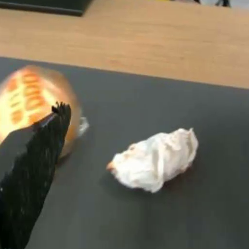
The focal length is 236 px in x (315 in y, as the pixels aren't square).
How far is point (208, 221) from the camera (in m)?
0.195
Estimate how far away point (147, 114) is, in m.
0.270
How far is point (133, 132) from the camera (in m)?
0.250
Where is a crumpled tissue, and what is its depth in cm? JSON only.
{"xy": [155, 160], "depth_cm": 19.6}
